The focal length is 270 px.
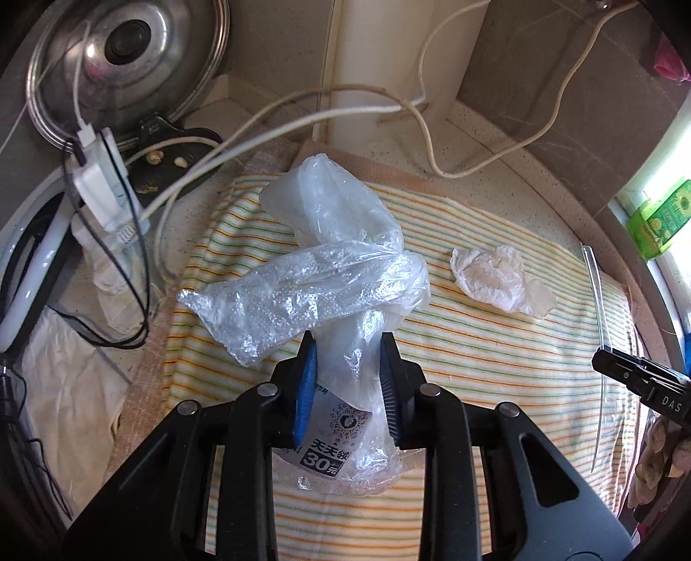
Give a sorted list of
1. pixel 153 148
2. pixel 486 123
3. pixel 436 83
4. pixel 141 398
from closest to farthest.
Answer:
pixel 141 398 < pixel 153 148 < pixel 436 83 < pixel 486 123

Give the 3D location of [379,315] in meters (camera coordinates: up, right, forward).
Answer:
(-0.018, 0.015, 0.114)

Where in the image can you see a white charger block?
(97, 181)

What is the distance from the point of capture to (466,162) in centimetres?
34.6

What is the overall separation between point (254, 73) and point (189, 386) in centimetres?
37.8

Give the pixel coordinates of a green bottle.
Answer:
(660, 215)

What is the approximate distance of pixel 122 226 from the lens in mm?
144

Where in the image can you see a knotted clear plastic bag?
(328,276)

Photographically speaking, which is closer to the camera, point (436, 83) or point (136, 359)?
point (136, 359)

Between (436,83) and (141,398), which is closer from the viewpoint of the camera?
(141,398)

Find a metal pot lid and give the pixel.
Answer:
(125, 57)

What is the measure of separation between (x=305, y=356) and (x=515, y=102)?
465mm

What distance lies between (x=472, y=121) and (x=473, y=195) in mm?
186

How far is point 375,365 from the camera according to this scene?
0.345 feet

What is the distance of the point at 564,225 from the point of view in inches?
13.02

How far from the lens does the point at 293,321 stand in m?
0.107

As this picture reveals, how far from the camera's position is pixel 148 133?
0.760ft

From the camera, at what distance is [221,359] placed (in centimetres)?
16.0

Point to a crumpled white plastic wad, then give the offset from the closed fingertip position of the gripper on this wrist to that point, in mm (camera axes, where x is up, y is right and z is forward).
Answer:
(496, 276), offset (31, 134, 79)

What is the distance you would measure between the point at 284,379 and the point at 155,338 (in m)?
0.145

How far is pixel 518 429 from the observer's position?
0.168 ft

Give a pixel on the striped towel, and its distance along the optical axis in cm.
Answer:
(496,345), 19.6 cm

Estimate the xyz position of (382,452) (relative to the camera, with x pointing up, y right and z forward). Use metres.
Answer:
(-0.075, 0.015, 0.092)
